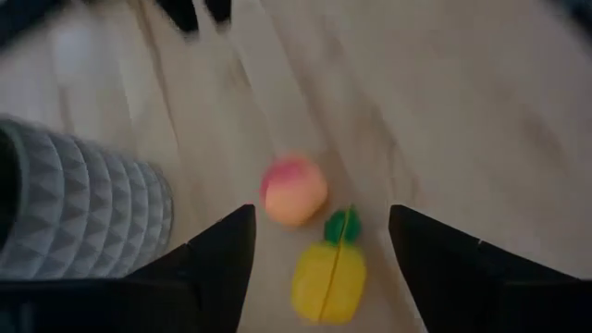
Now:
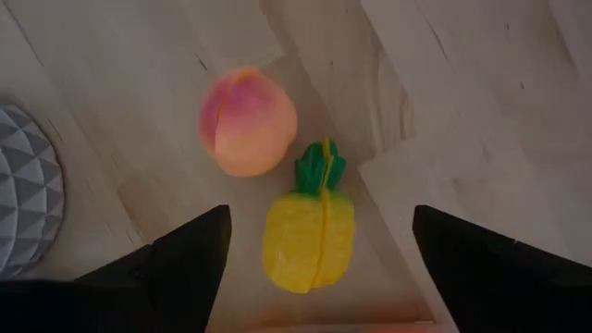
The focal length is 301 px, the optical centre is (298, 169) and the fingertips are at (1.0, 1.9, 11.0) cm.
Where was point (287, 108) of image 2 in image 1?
[319, 181]
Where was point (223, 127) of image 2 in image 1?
[273, 190]
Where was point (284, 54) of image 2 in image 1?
[327, 148]
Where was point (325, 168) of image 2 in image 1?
[343, 224]
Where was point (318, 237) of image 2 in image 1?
[330, 273]
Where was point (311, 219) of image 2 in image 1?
[327, 259]
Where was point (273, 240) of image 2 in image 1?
[299, 274]
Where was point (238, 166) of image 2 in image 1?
[279, 215]
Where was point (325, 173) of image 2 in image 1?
[343, 228]
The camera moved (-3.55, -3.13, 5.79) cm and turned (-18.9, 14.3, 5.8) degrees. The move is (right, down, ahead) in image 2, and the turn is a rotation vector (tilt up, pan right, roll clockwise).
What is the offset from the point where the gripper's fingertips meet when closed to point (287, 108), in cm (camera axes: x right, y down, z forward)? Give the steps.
Match in image 1: (319, 181)
Lens distortion: small
Corrected for the turn = (319, 181) rotated by (18.9, -14.3, -5.8) degrees = (238, 80)
Disparity in x = 238 - 287 = -49 px
Pixels from centre = 238 - 298 = -60 px
Depth = (focal length * move right - pixels from centre * move ahead) / disparity = (301 * (-3.55) - (-60) * 5.79) / (-49) = (-1068.55 - (-347.4)) / (-49) = -721.15 / (-49) = 14.7 cm
Right of the camera = (x - centre x) * depth / focal length = (287 - 298) * 14.7 / 301 = -0.5 cm
Down from the camera = (y - centre y) * depth / focal length = (108 - 169) * 14.7 / 301 = -3.0 cm
Offset = (right, down, depth) - fingertips = (-0.5, -3.0, 14.7) - (1.0, 1.9, 11.0) = (-1.5, -4.9, 3.7) cm
Between the fingers? no
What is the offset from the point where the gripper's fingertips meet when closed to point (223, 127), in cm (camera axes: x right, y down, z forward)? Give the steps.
Match in image 1: (273, 190)
Lens distortion: small
Corrected for the turn = (273, 190) rotated by (18.9, -14.3, -5.8) degrees = (189, 94)
Disparity in x = 189 - 223 = -34 px
Pixels from centre = 189 - 298 = -109 px
Depth = (focal length * move right - pixels from centre * move ahead) / disparity = (301 * (-3.55) - (-109) * 5.79) / (-34) = (-1068.55 - (-631.11)) / (-34) = -437.44 / (-34) = 12.9 cm
Right of the camera = (x - centre x) * depth / focal length = (223 - 298) * 12.9 / 301 = -3.2 cm
Down from the camera = (y - centre y) * depth / focal length = (127 - 169) * 12.9 / 301 = -1.8 cm
Offset = (right, down, depth) - fingertips = (-3.2, -1.8, 12.9) - (1.0, 1.9, 11.0) = (-4.2, -3.7, 1.9) cm
Between the fingers? no
